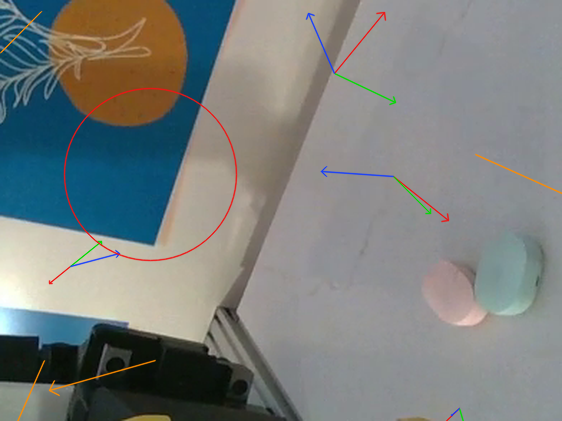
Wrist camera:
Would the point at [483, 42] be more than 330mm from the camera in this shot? Yes.
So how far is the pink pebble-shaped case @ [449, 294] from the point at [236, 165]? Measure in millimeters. 409
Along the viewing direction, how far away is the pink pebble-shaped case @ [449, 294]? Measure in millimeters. 438
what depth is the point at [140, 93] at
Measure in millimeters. 691
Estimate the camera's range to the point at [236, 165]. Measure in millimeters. 776
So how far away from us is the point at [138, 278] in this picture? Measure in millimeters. 777
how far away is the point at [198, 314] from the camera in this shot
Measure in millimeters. 839
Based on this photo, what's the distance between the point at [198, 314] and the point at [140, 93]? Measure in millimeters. 336
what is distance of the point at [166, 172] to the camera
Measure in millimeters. 740
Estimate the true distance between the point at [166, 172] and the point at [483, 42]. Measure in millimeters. 416
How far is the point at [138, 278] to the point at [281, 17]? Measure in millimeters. 396
